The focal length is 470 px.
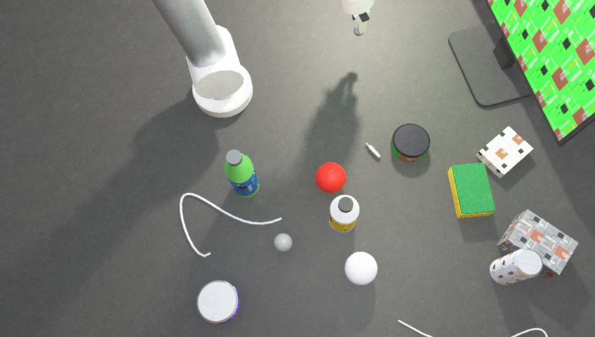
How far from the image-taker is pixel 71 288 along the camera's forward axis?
1001 millimetres

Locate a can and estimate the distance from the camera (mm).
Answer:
(218, 302), 947 mm

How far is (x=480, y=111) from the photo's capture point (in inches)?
43.83

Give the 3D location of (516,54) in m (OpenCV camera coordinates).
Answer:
(0.489, -0.255, 1.043)

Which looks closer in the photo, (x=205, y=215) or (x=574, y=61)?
(x=574, y=61)

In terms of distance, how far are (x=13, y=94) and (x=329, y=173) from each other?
32.38 inches

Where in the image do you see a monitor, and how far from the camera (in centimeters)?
(540, 56), 96.2 centimeters

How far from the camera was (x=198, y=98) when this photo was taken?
1.111m

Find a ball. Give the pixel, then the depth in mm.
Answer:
(360,268), 930 mm

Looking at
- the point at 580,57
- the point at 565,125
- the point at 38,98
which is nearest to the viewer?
the point at 580,57

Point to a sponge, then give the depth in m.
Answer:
[471, 190], 1.006 m

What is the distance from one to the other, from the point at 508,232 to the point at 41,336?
99.9cm

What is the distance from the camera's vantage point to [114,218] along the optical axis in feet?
3.450

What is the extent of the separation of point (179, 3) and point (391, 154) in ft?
1.865

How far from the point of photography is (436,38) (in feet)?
3.895

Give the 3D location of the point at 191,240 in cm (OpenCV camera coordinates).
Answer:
(-23.4, 15.8, 102.9)

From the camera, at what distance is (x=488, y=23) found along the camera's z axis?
118.6 cm

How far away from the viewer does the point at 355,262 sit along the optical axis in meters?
0.937

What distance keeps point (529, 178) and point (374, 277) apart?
1.409 feet

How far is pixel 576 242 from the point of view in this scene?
0.937 meters

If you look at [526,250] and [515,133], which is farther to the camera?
[515,133]
